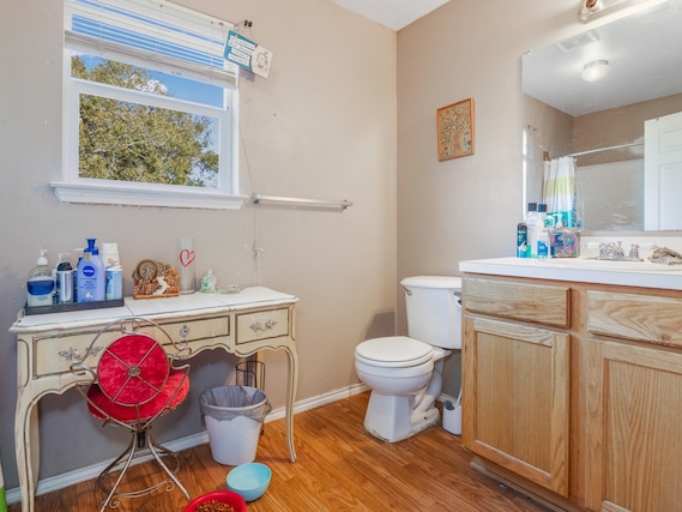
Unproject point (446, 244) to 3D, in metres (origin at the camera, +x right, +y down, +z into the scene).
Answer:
(0.66, -0.08, 2.38)

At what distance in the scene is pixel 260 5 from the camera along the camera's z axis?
208cm

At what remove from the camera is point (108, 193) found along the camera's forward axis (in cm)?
167

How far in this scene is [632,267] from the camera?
1322 mm

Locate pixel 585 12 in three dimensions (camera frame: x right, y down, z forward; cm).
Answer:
(111, -111, 172)

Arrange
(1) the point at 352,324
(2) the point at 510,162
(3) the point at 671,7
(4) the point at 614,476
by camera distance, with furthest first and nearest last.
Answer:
(1) the point at 352,324 → (2) the point at 510,162 → (3) the point at 671,7 → (4) the point at 614,476

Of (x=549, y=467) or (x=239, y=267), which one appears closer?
(x=549, y=467)

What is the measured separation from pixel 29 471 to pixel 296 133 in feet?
6.18

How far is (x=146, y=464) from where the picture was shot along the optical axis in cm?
178

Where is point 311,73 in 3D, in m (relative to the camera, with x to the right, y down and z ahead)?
(-0.18, -1.10, 2.30)

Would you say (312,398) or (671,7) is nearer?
(671,7)

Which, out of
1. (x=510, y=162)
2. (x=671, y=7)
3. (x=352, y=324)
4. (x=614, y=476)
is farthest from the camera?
(x=352, y=324)

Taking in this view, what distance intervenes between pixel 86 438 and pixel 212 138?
4.97ft

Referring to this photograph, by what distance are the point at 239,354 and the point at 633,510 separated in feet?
4.77

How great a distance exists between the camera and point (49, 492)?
1.58 meters

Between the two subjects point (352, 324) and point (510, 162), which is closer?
point (510, 162)

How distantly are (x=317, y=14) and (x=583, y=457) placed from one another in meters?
2.57

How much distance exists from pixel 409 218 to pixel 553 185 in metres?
0.95

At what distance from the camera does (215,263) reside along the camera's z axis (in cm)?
197

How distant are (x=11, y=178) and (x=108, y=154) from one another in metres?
0.37

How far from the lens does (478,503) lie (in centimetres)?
151

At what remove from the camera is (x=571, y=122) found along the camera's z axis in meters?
1.86

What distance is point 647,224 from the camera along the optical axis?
1592 millimetres
